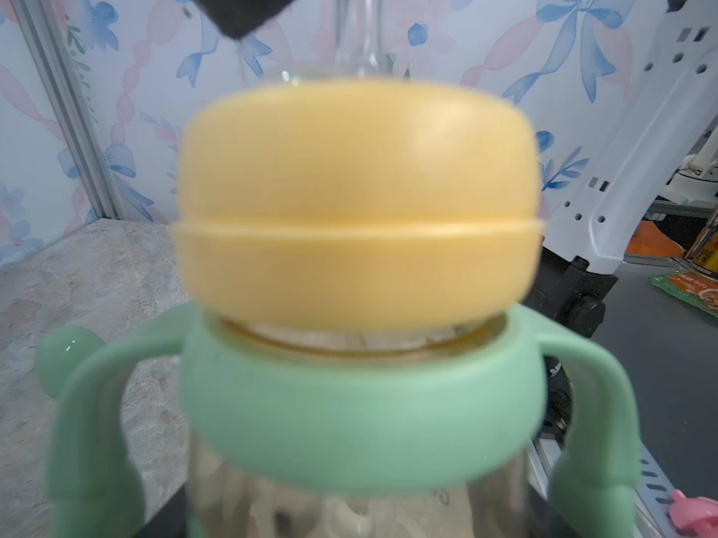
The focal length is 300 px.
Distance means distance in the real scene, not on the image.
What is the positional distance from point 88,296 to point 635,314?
83.1cm

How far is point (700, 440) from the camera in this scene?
320 mm

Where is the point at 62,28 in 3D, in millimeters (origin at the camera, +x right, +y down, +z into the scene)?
(-490, -372, 501)

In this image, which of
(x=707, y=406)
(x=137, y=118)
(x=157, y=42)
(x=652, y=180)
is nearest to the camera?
(x=652, y=180)

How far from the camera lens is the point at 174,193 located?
0.633 m

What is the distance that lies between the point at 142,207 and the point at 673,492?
0.894 meters

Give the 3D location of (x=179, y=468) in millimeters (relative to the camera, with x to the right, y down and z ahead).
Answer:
(-154, 160, 254)

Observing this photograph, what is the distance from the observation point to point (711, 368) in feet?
1.346

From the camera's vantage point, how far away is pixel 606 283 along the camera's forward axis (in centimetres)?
28.2

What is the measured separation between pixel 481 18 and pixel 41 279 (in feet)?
2.409

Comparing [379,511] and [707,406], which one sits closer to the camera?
[379,511]

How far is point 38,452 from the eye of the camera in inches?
10.03

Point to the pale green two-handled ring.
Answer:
[361,410]

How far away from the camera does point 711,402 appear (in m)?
0.363

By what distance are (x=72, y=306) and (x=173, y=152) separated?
32.8 cm

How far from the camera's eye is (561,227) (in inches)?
11.45

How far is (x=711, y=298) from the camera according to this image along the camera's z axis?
0.542m

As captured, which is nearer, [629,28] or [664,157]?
[664,157]
